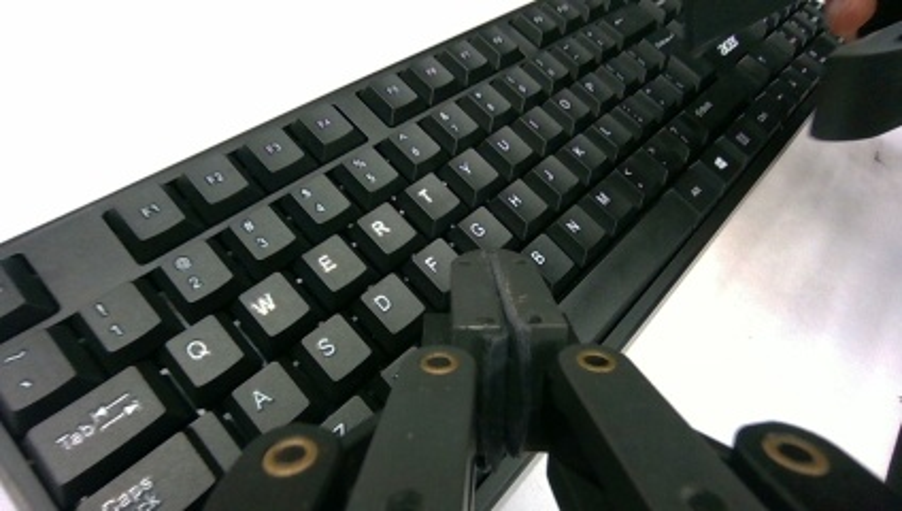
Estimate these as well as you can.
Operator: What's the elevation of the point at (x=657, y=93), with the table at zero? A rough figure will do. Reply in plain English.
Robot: The point at (x=657, y=93) is 0.02 m above the table.
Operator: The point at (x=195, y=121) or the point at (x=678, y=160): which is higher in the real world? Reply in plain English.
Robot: Of the point at (x=195, y=121) and the point at (x=678, y=160), the point at (x=678, y=160) is higher.
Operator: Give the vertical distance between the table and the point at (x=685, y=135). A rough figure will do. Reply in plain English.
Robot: Relative to the table, the height of the point at (x=685, y=135) is 0.02 m.
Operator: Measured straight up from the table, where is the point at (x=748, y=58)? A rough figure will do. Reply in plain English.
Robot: The point at (x=748, y=58) is 0.02 m above the table.
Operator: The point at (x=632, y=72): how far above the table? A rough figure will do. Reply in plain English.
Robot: The point at (x=632, y=72) is 0.02 m above the table.
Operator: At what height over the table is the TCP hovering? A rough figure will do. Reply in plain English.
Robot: To bring its tips level with the table, the hand must descend 0.04 m.
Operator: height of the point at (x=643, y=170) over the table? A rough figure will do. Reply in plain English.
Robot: Measured up from the table, the point at (x=643, y=170) is at 0.02 m.
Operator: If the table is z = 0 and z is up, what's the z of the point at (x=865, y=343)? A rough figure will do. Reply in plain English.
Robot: Measured up from the table, the point at (x=865, y=343) is at 0.00 m.
